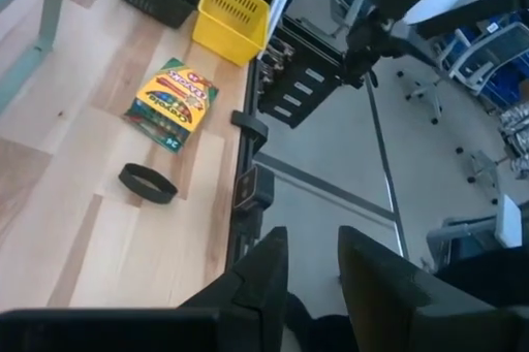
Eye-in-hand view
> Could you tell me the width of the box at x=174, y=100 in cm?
7.5 centimeters.
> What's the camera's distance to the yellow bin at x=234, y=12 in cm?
60.4 centimeters.
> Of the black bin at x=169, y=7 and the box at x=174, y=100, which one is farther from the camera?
The black bin.
